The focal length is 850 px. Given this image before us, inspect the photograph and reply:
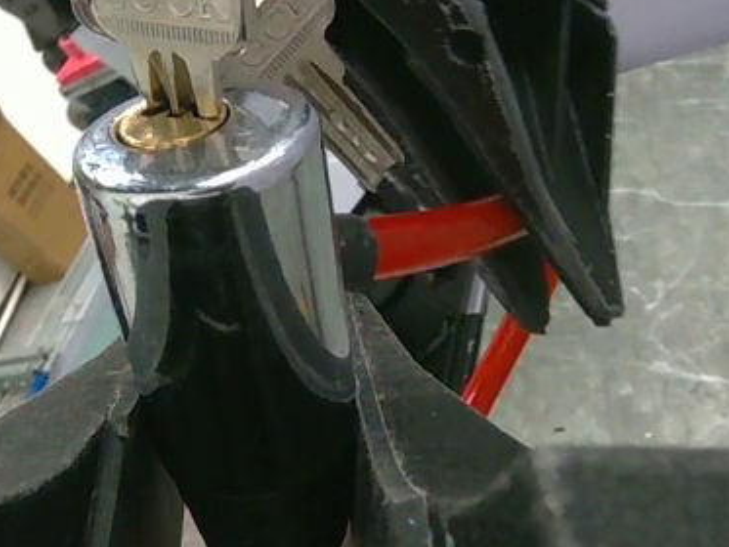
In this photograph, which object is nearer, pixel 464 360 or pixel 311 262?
pixel 311 262

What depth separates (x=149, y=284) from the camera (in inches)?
3.37

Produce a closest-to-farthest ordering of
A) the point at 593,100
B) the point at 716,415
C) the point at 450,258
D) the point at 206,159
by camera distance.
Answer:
1. the point at 206,159
2. the point at 450,258
3. the point at 593,100
4. the point at 716,415

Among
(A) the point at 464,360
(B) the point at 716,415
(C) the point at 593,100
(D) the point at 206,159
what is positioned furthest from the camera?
(A) the point at 464,360

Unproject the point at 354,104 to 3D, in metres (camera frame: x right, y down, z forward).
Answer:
(-0.003, -0.040, 0.200)

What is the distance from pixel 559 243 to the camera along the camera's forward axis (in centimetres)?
20.7

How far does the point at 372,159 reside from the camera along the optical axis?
210 millimetres

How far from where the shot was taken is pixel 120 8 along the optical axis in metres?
0.08

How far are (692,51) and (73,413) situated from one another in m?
0.72

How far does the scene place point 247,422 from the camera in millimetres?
97

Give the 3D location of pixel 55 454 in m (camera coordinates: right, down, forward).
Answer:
(-0.028, 0.016, 0.076)

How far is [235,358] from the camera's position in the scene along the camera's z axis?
0.299 ft

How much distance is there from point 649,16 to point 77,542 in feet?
2.42

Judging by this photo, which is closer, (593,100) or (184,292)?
(184,292)

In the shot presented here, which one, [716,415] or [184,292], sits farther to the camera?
[716,415]

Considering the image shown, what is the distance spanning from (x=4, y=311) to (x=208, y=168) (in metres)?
3.10

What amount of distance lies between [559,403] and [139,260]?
50.2 centimetres

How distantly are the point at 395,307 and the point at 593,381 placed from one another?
13.9 centimetres

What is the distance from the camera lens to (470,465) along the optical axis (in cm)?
7.7

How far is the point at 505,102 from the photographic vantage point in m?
0.19

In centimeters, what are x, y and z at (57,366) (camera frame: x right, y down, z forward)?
(-33.3, 10.0, 90.3)

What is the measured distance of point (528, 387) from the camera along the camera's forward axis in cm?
57.7

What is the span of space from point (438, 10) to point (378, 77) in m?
0.03
